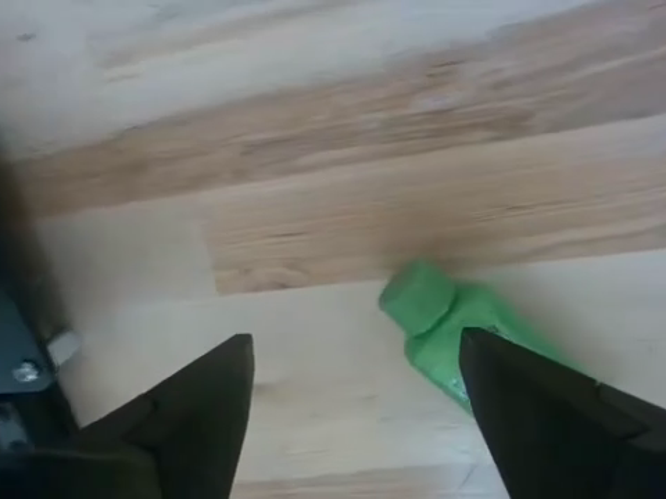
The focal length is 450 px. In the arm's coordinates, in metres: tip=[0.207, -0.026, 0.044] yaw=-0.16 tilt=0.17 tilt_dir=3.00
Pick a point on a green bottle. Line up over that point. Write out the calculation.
Green bottle: pixel (436, 305)
Where the gripper would land: (374, 246)
Offset right in the picture ≈ 0.023 m
Offset up in the picture ≈ -0.016 m
Picture right, in the arm's axes = (cos(yaw), sin(yaw)) = (cos(-0.16), sin(-0.16)) = (0.987, -0.159)
Picture up, in the arm's axes = (-sin(yaw), cos(yaw)) = (0.159, 0.987)
Move = offset right × picture right + offset up × picture up = 0.023 × (0.987, -0.159) + (-0.016) × (0.159, 0.987) = (0.020, -0.019) m
Target = tip + move = (0.207, -0.026) + (0.020, -0.019) = (0.227, -0.045) m
Distance to move = √(0.020² + (-0.019)²) = 0.028 m
Lined up before moving (within 0.02 m)? 0.028 ≥ 0.02, so no
